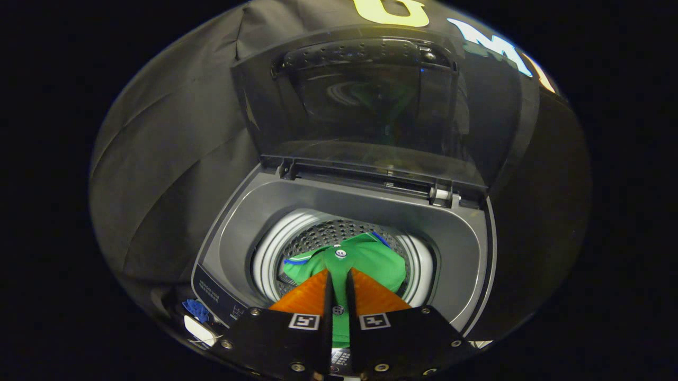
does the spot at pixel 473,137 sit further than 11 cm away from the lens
Yep.

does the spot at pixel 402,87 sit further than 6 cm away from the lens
Yep.

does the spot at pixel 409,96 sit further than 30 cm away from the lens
Nope.

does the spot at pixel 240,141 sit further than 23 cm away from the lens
Yep.

